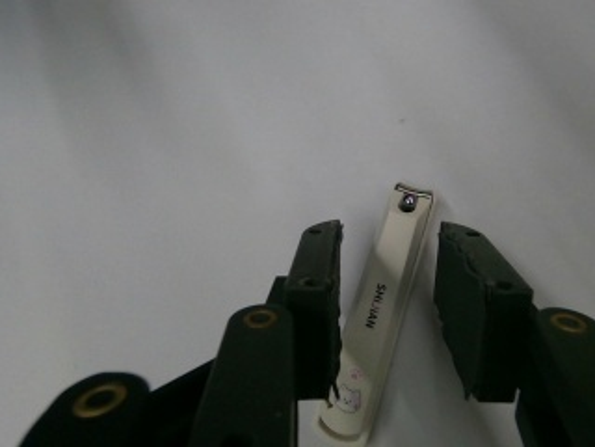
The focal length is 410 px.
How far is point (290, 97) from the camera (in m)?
0.143
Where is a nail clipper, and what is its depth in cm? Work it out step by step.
Position in the image: (383, 321)
Edges: (352, 308), (400, 323)
Size in pixels = sqrt((400 - 352)**2 + (323 - 308)**2) = 50 px
Actual size ~ 1.4 cm
Depth = focal length * actual size / size in pixels = 410 * 1.4 / 50 = 11.5 cm
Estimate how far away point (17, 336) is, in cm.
13.8
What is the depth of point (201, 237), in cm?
13.5
